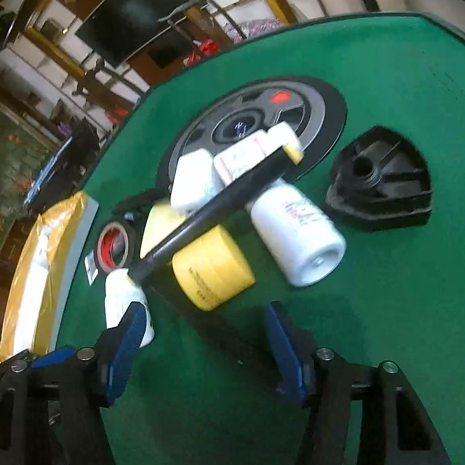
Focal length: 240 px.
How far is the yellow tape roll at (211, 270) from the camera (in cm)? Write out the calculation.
Physical span ≈ 3.6 cm
Opposite edges: (193, 242), (230, 298)
Apparent span = √((230 − 193)² + (298 − 242)²) = 67 px
Distance from the camera = focal length × physical span ÷ apparent span = 240 × 3.6 ÷ 67 = 12.9 cm
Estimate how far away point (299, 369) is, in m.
0.067
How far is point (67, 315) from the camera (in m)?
0.258
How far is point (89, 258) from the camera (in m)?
0.283
